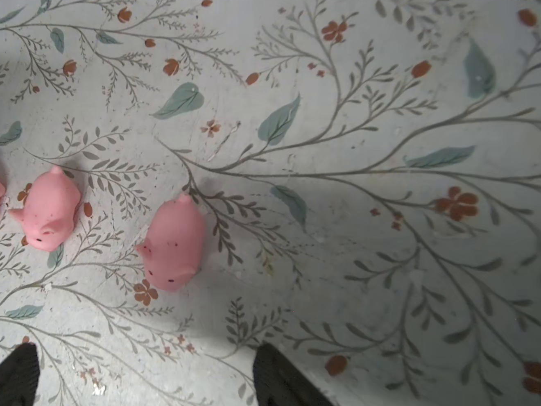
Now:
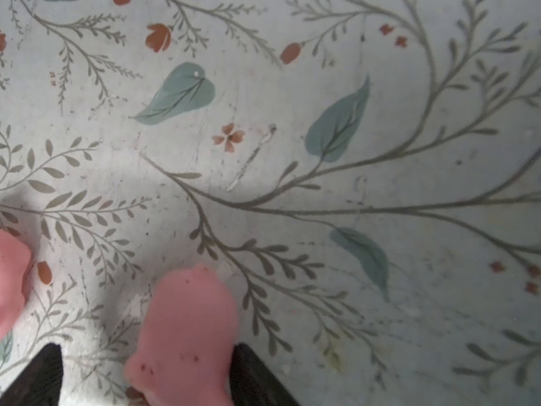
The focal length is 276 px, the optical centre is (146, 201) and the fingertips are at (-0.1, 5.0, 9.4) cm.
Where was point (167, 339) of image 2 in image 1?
[160, 233]
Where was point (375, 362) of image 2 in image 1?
[295, 271]
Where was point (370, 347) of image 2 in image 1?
[292, 261]
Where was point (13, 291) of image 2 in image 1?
[69, 213]
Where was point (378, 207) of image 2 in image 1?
[302, 173]
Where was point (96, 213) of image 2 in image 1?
[124, 173]
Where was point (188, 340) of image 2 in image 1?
[172, 234]
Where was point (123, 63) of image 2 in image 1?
[148, 81]
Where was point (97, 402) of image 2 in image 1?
[114, 294]
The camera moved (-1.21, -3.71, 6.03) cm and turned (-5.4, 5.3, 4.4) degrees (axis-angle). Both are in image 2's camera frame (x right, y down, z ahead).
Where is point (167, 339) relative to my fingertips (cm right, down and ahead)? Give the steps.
Match in image 1: (160, 233)
Lens distortion: small
Without the rotation = (160, 233) rotated by (5.4, -5.3, -4.4) degrees = (136, 207)
Shift in y = 207 − 339 = -132 px
Pixels from centre = 207 − 201 = 6 px
Depth = (focal length × move down − pixels from centre × move ahead) ÷ shift = (276 × (-3.71) − 6 × 6.03) ÷ (-132) = (-1023.96 − 36.18) ÷ (-132) = -1060.14 ÷ (-132) = 8.0 cm
Right of the camera ≈ 0.6 cm
Down from the camera ≈ 3.8 cm
Offset = (right, down, depth) − fingertips = (0.6, 3.8, 8.0) − (-0.1, 5.0, 9.4) = (0.7, -1.2, -1.4) cm
Would the fingertips close on that exact spot? maybe
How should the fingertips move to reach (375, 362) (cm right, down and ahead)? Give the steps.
Match in image 1: (295, 271)
Lens distortion: small
Without the rotation = (295, 271) rotated by (5.4, -5.3, -4.4) degrees = (265, 232)
Shift in y = 232 − 362 = -130 px
Pixels from centre = 232 − 201 = 31 px
Depth = (focal length × move down − pixels from centre × move ahead) ÷ shift = (276 × (-3.71) − 31 × 6.03) ÷ (-130) = (-1023.96 − 186.93) ÷ (-130) = -1210.89 ÷ (-130) = 9.3 cm
Right of the camera ≈ 7.8 cm
Down from the camera ≈ 5.1 cm
Offset = (right, down, depth) − fingertips = (7.8, 5.1, 9.3) − (-0.1, 5.0, 9.4) = (7.9, 0.1, -0.1) cm
Would the fingertips close on that exact spot? no
